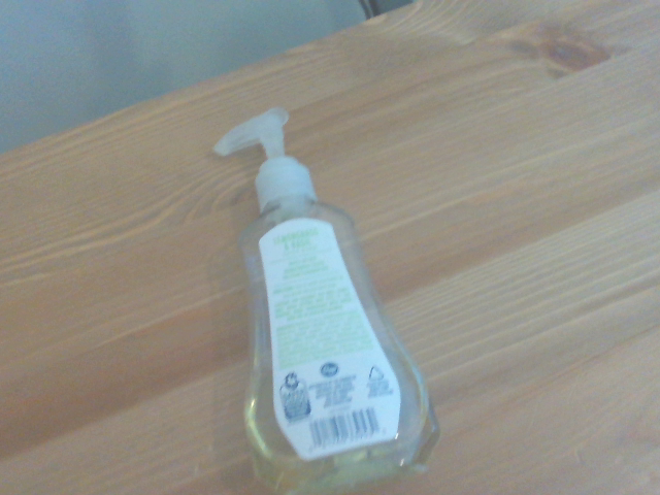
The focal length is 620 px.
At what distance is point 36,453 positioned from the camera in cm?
27.1

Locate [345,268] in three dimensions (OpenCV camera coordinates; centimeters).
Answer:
(0.8, 0.6, 26.9)

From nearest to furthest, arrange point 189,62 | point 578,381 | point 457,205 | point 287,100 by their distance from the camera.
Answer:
point 578,381 < point 457,205 < point 287,100 < point 189,62

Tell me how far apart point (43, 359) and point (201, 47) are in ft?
1.374

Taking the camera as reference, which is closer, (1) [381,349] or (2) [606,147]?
(1) [381,349]

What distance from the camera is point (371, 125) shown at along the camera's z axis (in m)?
0.335

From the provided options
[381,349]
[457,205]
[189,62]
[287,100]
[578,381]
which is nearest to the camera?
[381,349]

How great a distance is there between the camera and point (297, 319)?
0.835 feet

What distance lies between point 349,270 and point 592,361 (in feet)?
0.373

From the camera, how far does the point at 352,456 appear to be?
234 mm

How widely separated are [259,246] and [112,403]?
0.095m

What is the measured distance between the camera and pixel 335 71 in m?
0.352

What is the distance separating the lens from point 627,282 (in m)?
0.289

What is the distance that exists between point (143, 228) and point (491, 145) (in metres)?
0.183

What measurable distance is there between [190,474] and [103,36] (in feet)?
1.578

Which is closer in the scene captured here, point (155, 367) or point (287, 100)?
point (155, 367)

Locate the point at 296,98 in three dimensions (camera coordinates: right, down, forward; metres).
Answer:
(-0.017, -0.087, 0.346)

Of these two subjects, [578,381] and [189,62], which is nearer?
[578,381]

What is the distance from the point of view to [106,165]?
33.3 cm

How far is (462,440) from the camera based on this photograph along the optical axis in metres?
0.264

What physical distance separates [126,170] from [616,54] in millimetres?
273

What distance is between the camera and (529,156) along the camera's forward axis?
1.053 feet

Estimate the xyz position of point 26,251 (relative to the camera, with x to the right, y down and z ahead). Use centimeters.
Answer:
(-15.0, -0.2, 31.4)
